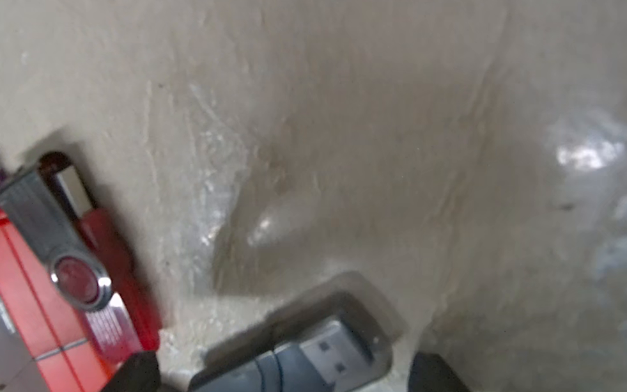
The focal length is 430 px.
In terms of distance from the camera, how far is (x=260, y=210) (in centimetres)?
10.0

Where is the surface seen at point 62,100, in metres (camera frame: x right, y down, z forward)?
(-0.061, -0.022, 0.098)

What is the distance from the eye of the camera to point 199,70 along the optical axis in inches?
3.45

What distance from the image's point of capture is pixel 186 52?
8.6 centimetres

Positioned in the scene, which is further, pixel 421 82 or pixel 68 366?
pixel 68 366

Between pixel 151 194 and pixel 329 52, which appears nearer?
pixel 329 52

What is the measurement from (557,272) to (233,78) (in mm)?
74

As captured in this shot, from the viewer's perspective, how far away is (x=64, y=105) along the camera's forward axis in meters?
0.10

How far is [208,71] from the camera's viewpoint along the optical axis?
0.09 meters

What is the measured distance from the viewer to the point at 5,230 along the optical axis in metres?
0.11

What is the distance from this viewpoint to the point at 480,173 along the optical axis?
8.5 centimetres

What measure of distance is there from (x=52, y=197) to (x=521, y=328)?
0.11 m

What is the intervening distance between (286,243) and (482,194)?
0.142ft

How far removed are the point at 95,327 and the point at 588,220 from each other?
117 millimetres

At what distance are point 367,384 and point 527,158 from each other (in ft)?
0.19

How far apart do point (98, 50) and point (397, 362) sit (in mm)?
97

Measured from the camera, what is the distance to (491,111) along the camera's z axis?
0.08 meters

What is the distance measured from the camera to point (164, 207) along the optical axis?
106mm

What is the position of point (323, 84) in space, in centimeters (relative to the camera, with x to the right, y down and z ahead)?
(0.2, -2.1, 8.3)

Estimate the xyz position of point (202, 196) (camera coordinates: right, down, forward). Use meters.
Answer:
(-0.027, 0.000, 0.102)
